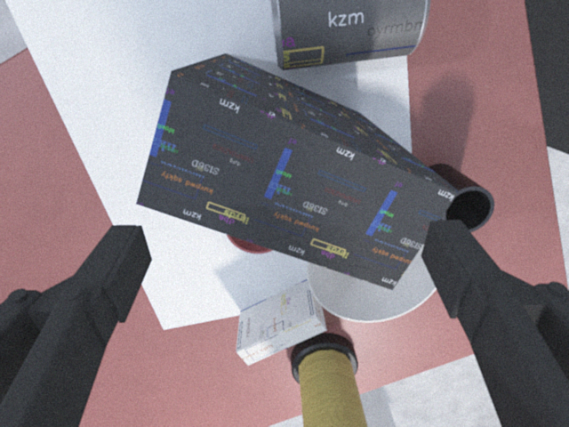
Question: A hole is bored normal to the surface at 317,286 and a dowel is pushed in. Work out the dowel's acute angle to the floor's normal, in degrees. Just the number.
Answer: 68

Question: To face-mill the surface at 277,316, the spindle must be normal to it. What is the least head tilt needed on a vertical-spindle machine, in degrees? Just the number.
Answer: 90

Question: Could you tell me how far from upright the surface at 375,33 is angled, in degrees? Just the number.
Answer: 61

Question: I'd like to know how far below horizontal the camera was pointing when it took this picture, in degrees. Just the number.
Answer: 64

